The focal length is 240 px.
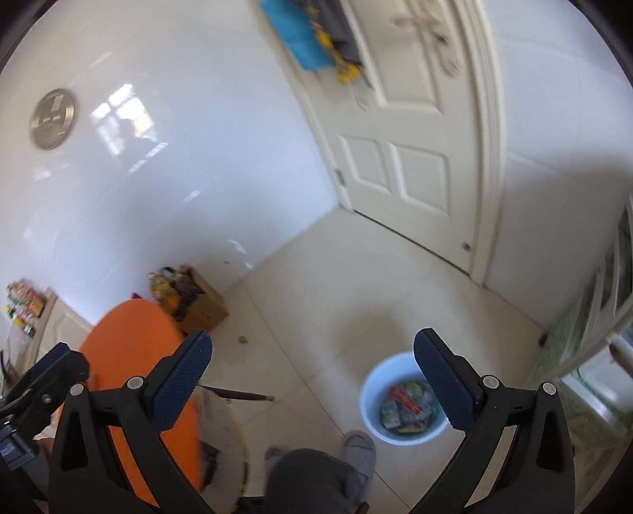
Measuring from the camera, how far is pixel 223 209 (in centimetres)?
119.6

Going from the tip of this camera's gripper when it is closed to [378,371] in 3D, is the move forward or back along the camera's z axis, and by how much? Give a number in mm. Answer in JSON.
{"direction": "forward", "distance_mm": 462}

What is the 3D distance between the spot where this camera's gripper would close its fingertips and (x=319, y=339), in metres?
0.92

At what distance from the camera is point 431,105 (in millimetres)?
545

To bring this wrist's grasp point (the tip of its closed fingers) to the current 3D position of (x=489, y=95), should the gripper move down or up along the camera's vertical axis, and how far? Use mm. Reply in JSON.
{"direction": "up", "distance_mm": 429}

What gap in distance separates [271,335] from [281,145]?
964 millimetres

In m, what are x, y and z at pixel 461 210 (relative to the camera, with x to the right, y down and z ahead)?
(0.537, -0.177, 0.738)

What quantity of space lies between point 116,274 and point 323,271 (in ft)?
3.70

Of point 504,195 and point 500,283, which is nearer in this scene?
point 504,195

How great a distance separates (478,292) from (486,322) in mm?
146

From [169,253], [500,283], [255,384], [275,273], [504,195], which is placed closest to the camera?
[504,195]

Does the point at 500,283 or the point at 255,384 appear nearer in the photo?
the point at 500,283

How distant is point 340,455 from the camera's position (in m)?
0.63

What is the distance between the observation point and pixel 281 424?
0.78m

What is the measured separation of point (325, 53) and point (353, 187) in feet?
2.53

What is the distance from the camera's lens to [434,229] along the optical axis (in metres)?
0.95

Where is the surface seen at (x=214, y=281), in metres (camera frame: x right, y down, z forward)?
(-0.562, 0.125, 1.355)

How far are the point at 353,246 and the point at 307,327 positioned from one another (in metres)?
0.50

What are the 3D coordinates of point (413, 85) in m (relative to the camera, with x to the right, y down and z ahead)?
(0.307, -0.517, 0.540)

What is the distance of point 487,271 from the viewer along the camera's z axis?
0.78m

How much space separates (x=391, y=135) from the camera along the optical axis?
785mm

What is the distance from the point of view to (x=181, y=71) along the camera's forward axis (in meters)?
0.73

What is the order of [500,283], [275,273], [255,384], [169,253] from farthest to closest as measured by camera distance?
1. [275,273]
2. [169,253]
3. [255,384]
4. [500,283]

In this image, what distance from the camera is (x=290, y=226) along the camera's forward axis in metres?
1.47

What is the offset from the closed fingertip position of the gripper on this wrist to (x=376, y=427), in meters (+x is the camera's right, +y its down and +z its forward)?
(0.165, 0.387, 0.367)

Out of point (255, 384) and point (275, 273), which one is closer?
point (255, 384)

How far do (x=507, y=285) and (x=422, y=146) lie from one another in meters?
0.61
